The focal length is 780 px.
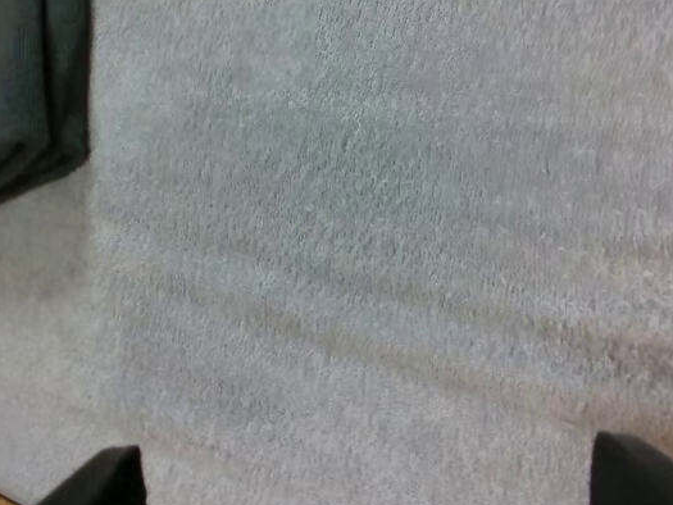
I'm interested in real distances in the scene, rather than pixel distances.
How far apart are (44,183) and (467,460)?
0.331 metres

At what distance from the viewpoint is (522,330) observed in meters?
0.329

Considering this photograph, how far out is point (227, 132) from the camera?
0.433 metres

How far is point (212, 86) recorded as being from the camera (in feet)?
1.455

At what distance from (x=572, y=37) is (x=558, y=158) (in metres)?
0.052

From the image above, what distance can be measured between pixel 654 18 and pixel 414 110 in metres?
0.108

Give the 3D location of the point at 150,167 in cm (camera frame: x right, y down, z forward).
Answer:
(-11.0, -5.1, 46.2)

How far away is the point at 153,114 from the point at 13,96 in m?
0.086

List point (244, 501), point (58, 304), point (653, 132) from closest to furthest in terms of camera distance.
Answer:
point (653, 132)
point (244, 501)
point (58, 304)

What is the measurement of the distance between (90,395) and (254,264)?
0.139m

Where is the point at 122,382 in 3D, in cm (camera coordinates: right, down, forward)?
(-12.3, 7.5, 45.0)

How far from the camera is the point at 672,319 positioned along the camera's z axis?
0.298 metres

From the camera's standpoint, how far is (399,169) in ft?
1.215

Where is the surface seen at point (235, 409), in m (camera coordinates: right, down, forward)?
(-0.052, 0.081, 0.404)

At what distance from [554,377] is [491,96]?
126 mm

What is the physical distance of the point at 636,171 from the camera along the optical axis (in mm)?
312

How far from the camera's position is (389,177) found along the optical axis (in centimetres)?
37.3

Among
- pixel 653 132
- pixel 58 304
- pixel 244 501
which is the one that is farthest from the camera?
pixel 58 304

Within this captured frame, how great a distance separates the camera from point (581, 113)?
1.074ft

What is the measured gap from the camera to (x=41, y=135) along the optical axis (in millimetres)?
480

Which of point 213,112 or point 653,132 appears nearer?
point 653,132

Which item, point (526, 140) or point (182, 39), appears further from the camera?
point (182, 39)

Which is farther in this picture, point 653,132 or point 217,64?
point 217,64
